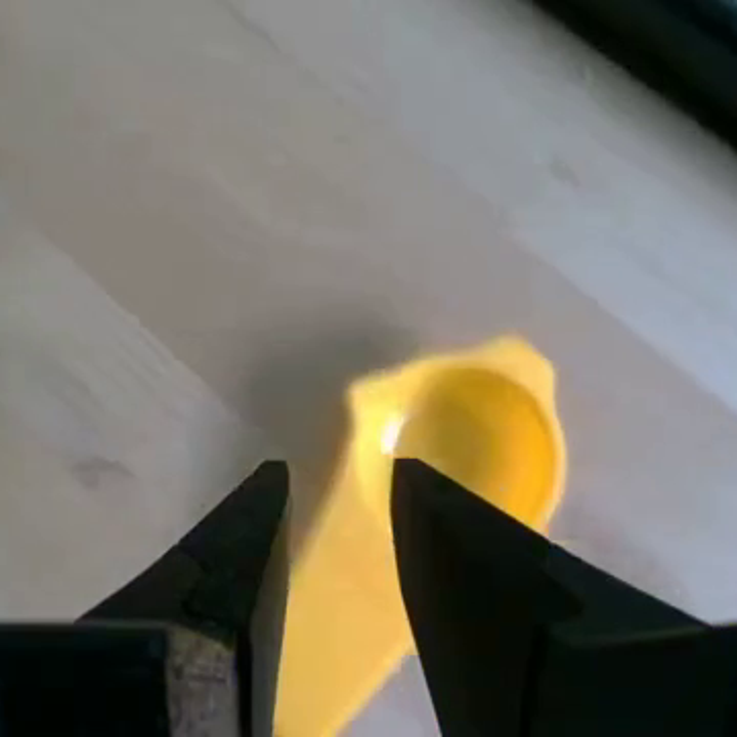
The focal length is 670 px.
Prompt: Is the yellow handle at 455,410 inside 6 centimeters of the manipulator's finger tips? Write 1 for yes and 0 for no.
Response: 0

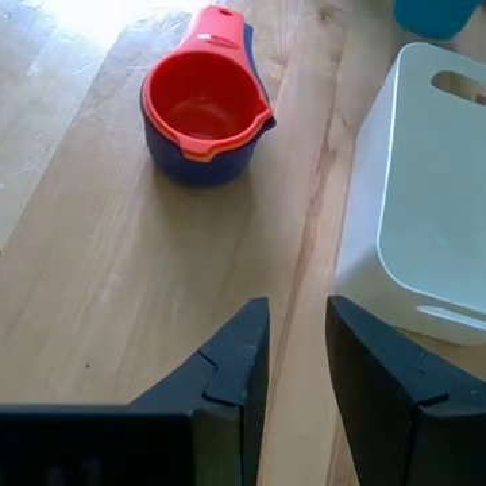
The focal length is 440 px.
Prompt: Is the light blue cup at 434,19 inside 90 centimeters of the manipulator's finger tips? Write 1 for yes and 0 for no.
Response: 1

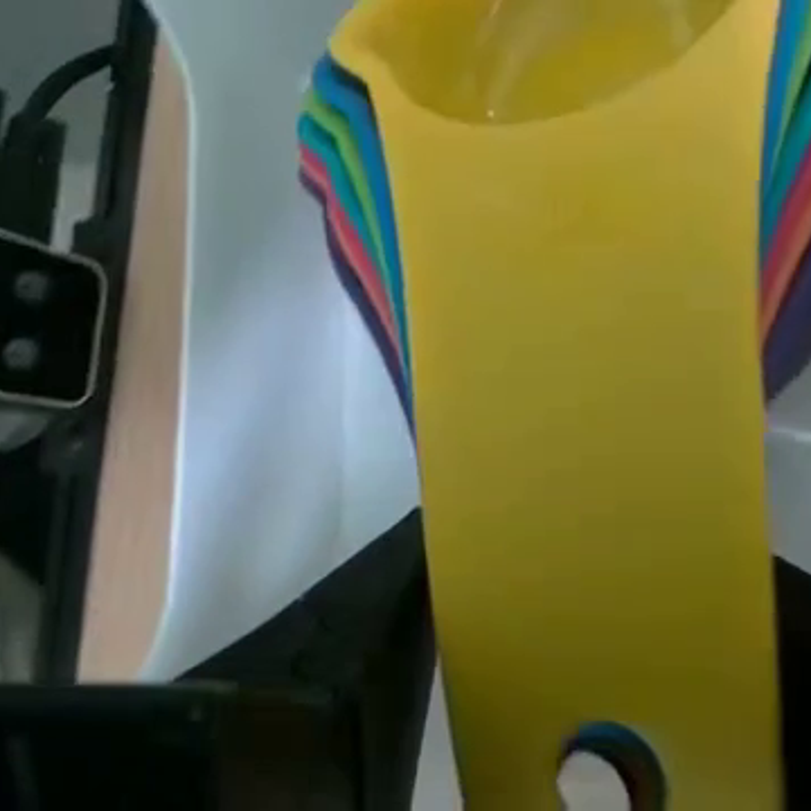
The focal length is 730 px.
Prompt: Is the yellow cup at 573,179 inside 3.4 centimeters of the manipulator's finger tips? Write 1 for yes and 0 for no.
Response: 0

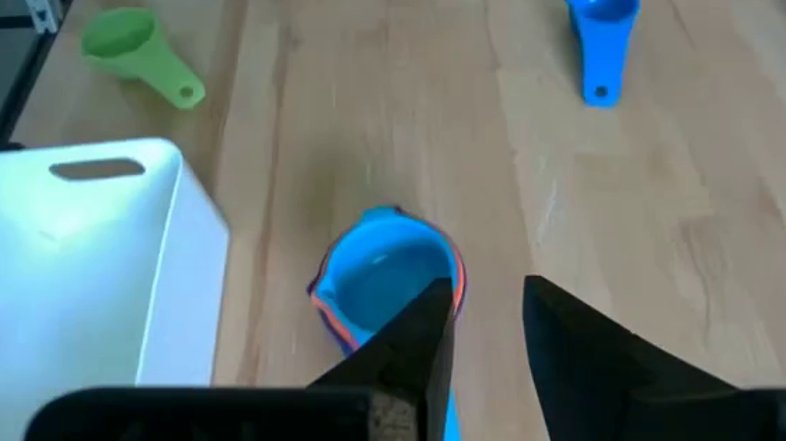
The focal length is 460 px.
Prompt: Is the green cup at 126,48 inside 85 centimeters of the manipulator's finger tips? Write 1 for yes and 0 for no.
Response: 1

